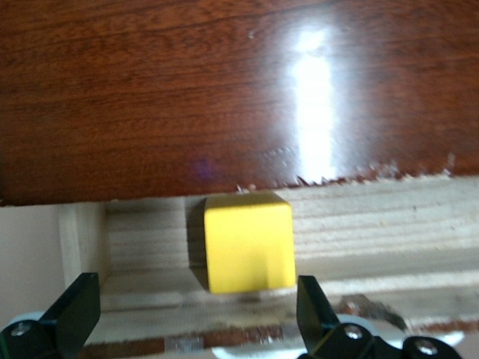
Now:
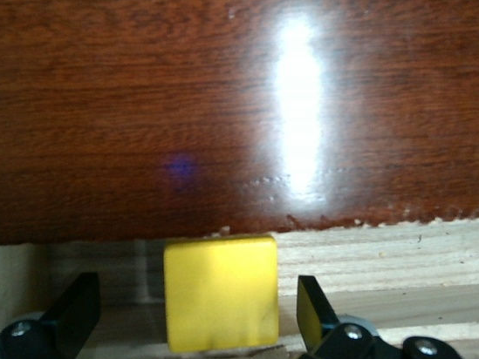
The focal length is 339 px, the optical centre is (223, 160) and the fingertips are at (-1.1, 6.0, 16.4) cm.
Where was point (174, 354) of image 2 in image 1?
[214, 298]
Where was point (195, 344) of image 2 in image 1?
[230, 289]
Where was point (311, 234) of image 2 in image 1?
[320, 206]
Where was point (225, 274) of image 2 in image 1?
[252, 232]
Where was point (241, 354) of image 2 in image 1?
[265, 298]
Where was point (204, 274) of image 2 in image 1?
[235, 232]
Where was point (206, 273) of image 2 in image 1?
[237, 231]
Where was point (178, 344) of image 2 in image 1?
[216, 288]
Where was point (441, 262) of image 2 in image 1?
[434, 229]
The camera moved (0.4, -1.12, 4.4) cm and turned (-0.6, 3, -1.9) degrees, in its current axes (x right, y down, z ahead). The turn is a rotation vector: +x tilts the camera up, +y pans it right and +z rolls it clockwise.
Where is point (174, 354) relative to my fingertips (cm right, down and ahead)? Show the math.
Match in image 1: (214, 298)
Lens distortion: small
With the camera's turn undone = (214, 298) rotated by (0.6, -3, 1.9) degrees = (192, 294)
Parallax in y = 294 − 354 = -60 px
Pixels from centre = 294 − 160 = 134 px
Depth = (focal length × move down − pixels from centre × move ahead) / parallax = (339 × (-1.12) − 134 × 4.4) / (-60) = (-379.68 − 589.6) / (-60) = -969.28 / (-60) = 16.2 cm
Right of the camera = (x − centre x) × depth / focal length = (174 − 223) × 16.2 / 339 = -2.3 cm
Down from the camera = (y − centre y) × depth / focal length = (354 − 160) × 16.2 / 339 = 9.3 cm
Offset = (right, down, depth) − fingertips = (-2.3, 9.3, 16.2) − (-1.1, 6.0, 16.4) = (-1.2, 3.3, -0.2) cm
Would the fingertips close on that exact spot? no
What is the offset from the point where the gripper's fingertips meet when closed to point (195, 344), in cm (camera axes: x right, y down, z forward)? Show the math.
Match in image 1: (230, 289)
Lens distortion: small
With the camera's turn undone = (230, 289) rotated by (0.6, -3, 1.9) degrees = (208, 285)
Parallax in y = 285 − 344 = -59 px
Pixels from centre = 285 − 160 = 125 px
Depth = (focal length × move down − pixels from centre × move ahead) / parallax = (339 × (-1.12) − 125 × 4.4) / (-59) = (-379.68 − 550) / (-59) = -929.68 / (-59) = 15.8 cm
Right of the camera = (x − centre x) × depth / focal length = (195 − 223) × 15.8 / 339 = -1.3 cm
Down from the camera = (y − centre y) × depth / focal length = (344 − 160) × 15.8 / 339 = 8.6 cm
Offset = (right, down, depth) − fingertips = (-1.3, 8.6, 15.8) − (-1.1, 6.0, 16.4) = (-0.2, 2.6, -0.6) cm
Would the fingertips close on that exact spot? no
